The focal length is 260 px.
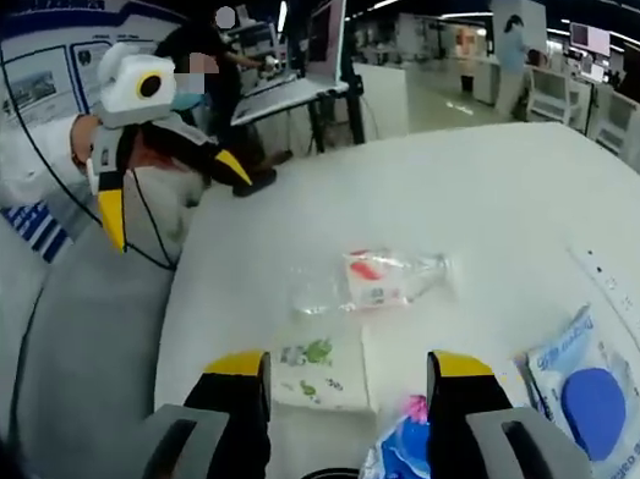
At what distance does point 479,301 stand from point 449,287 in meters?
0.037

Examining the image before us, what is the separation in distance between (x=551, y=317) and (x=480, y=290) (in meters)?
0.095

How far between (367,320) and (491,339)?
0.426ft

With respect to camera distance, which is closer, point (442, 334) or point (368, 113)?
point (442, 334)

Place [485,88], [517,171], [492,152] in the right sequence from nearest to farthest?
[517,171] → [492,152] → [485,88]

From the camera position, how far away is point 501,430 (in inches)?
1.58

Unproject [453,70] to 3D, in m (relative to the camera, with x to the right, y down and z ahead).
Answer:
(2.438, -3.221, 3.633)

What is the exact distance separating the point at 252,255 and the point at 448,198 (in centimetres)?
31.4

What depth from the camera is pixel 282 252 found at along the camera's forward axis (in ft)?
1.187

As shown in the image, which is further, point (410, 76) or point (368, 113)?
point (410, 76)

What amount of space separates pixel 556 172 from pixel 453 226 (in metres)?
0.334

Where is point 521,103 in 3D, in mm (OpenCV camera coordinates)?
(2495, -1739, 2173)

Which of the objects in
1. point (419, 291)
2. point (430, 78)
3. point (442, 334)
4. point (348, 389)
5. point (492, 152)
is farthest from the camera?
point (430, 78)

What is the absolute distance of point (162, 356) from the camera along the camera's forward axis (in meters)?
0.265

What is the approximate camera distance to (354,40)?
3.945 metres

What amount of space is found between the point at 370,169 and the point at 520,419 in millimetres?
485

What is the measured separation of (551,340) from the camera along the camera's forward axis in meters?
0.168

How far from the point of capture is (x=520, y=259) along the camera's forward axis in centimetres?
25.2

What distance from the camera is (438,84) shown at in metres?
3.852

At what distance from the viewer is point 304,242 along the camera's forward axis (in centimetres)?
36.7

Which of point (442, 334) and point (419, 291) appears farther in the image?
point (419, 291)

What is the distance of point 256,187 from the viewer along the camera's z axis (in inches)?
20.13

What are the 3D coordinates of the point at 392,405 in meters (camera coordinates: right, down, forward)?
(0.059, 0.144, 0.184)
